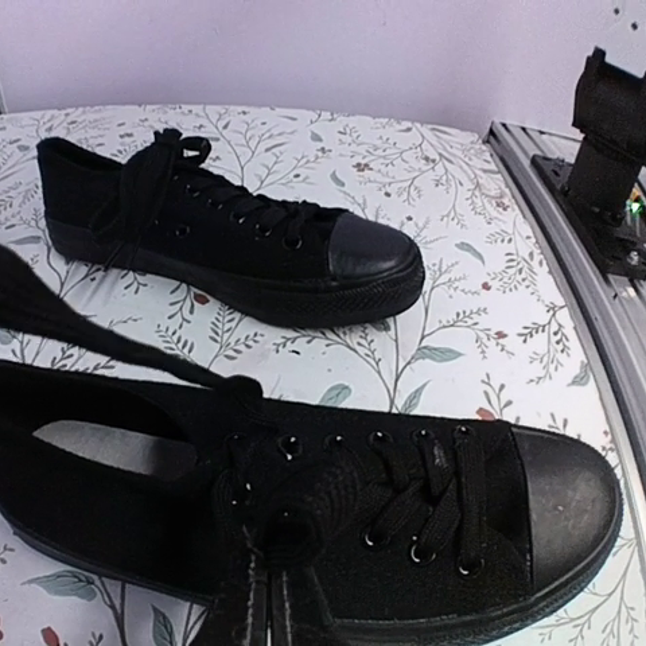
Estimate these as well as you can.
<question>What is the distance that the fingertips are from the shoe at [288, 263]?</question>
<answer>Roughly 15.6 cm.</answer>
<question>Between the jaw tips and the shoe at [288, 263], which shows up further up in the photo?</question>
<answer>The shoe at [288, 263].</answer>
